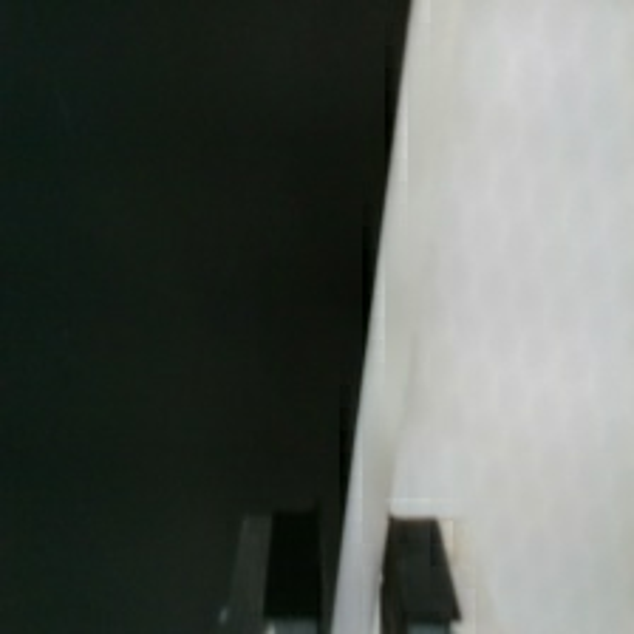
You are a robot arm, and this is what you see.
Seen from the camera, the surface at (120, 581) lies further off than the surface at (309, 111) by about 25 millimetres.
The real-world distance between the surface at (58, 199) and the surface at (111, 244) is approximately 15 millimetres.
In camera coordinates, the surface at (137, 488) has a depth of 116 millimetres.
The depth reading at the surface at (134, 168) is 104 millimetres.
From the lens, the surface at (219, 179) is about 101 millimetres away.
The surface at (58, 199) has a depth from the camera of 108 millimetres.
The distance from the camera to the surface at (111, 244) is 108 millimetres.
